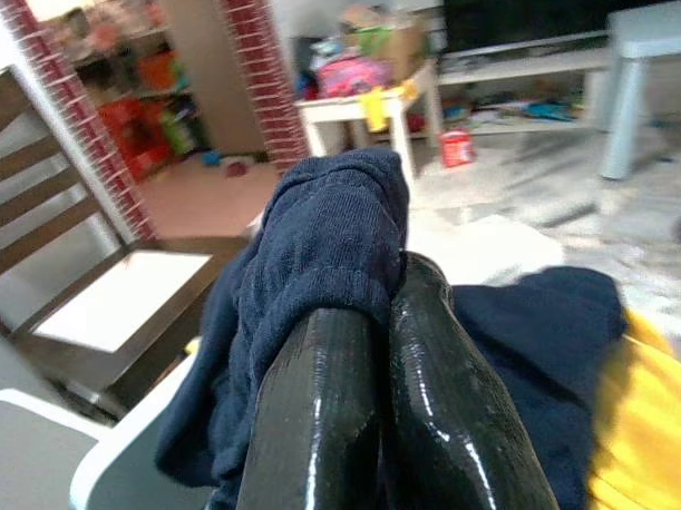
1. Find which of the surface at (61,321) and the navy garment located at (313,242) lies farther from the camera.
The surface at (61,321).
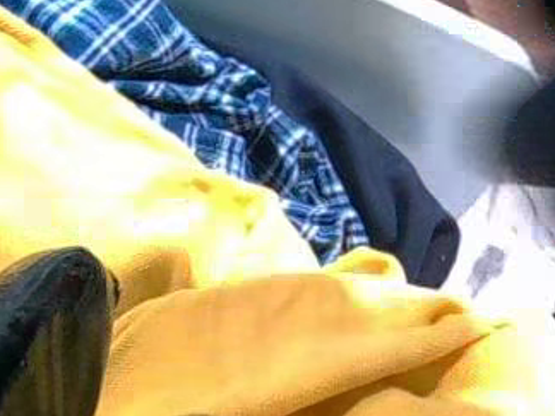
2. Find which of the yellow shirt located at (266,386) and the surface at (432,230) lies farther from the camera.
The surface at (432,230).
